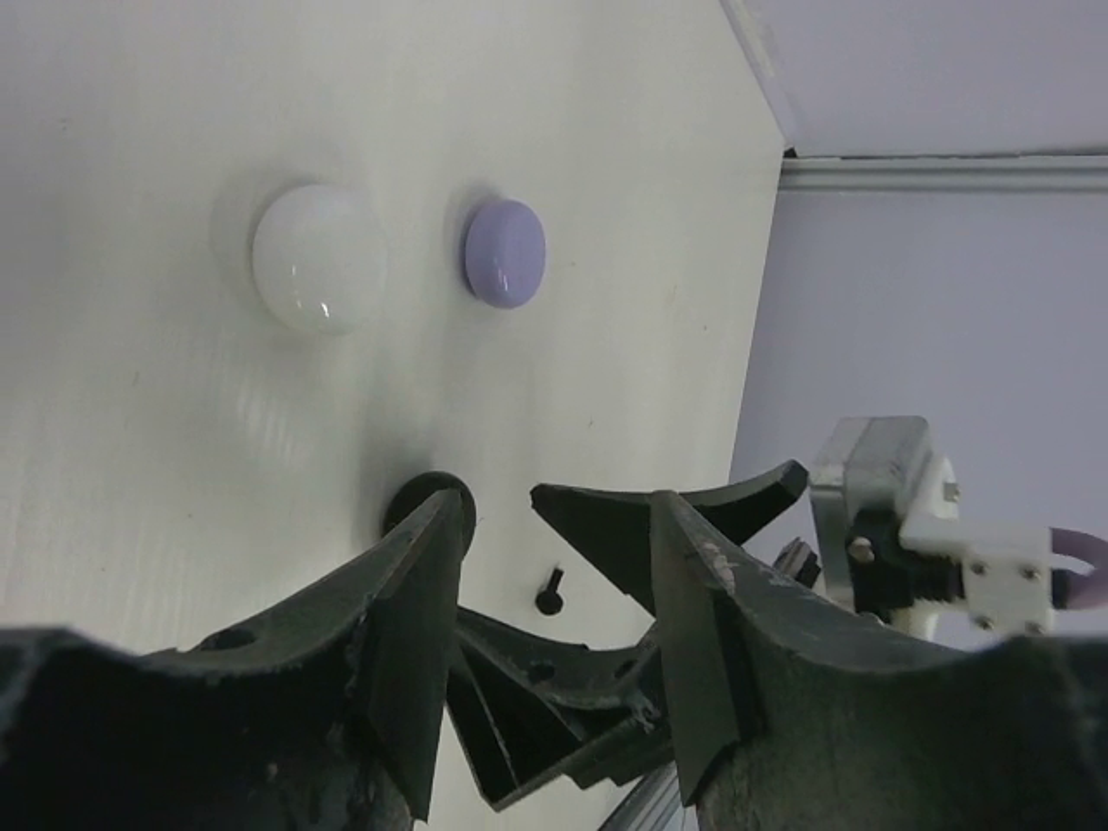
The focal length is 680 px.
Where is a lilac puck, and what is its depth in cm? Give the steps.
Pixel: (506, 241)
Endpoints: (504, 201), (504, 307)
Size in the image = 307 - 201 = 106 px
True size ≈ 4.7 cm
Depth = focal length × true size / size in the image = 680 × 4.7 / 106 = 30.2 cm
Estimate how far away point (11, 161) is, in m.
0.15
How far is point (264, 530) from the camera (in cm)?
23.3
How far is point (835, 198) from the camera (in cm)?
81.3
